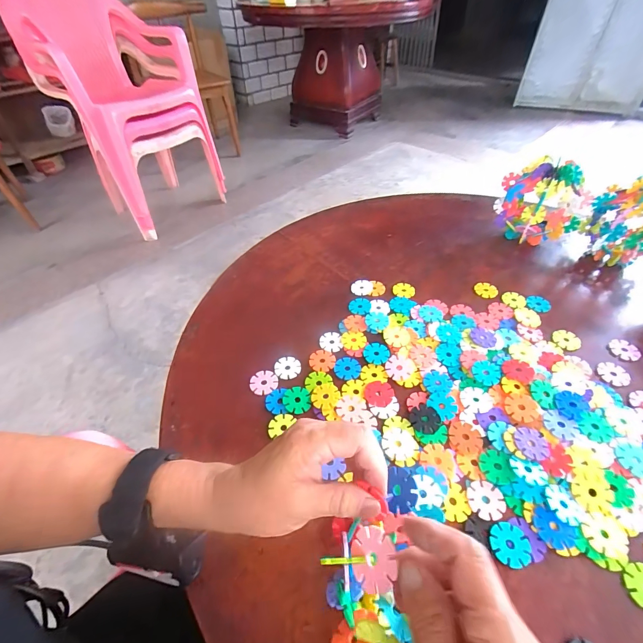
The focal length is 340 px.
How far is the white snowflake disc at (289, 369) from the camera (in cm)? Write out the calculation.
Opposite edges: (273, 368), (301, 368)
True size ~ 3.4 cm
Size in pixels = 301 - 273 = 28 px
Depth = focal length * true size / size in pixels = 340 * 3.4 / 28 = 41.3 cm
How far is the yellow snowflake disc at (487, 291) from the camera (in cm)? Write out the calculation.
Opposite edges: (474, 285), (497, 295)
True size ~ 3.8 cm
Size in pixels = sqrt((497 - 474)**2 + (295 - 285)**2) = 25 px
Depth = focal length * true size / size in pixels = 340 * 3.8 / 25 = 51.7 cm
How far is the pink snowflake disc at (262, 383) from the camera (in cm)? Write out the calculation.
Opposite edges: (249, 383), (278, 383)
True size ~ 3.3 cm
Size in pixels = 278 - 249 = 29 px
Depth = focal length * true size / size in pixels = 340 * 3.3 / 29 = 38.7 cm
